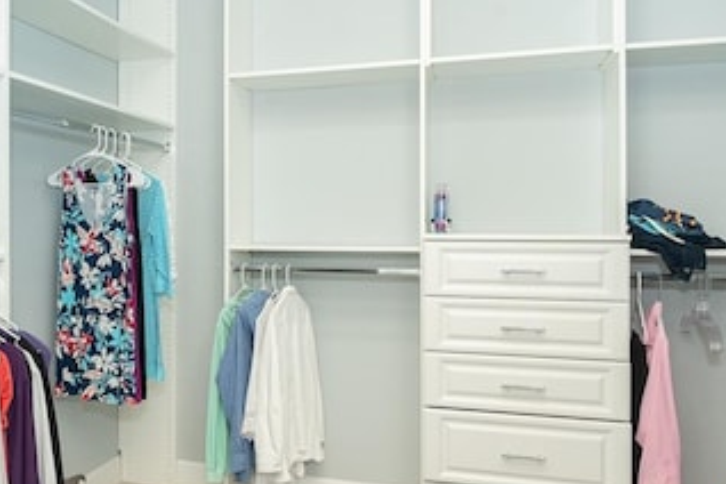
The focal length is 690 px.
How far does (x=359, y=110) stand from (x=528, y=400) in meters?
1.44

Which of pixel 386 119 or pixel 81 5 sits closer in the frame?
pixel 81 5

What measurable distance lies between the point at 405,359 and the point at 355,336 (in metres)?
0.24

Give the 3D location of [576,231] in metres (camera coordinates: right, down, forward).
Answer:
(0.85, -0.05, 3.07)

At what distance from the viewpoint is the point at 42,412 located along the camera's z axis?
1860 millimetres

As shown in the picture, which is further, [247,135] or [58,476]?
[247,135]

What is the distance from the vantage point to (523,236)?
8.35ft

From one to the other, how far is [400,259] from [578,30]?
3.95 feet

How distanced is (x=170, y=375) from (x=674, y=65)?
257 centimetres

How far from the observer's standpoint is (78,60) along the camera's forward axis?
2901 millimetres

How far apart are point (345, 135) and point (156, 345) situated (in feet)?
4.24

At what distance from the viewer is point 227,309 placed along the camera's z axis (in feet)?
9.21

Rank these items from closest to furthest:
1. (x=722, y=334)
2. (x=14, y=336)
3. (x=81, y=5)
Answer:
1. (x=14, y=336)
2. (x=81, y=5)
3. (x=722, y=334)

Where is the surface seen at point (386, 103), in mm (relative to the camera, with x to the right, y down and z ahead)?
(89, -626, 3183)

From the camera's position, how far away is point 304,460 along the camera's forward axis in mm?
2898

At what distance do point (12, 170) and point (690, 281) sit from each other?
266 cm

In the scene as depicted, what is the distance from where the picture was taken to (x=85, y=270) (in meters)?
2.72

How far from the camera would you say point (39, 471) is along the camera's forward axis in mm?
1820

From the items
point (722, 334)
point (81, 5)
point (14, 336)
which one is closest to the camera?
point (14, 336)

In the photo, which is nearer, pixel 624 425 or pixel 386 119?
pixel 624 425

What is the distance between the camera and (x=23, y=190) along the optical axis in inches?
102

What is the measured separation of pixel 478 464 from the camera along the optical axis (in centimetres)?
262

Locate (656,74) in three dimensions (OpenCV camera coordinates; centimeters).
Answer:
(113, -67, 301)
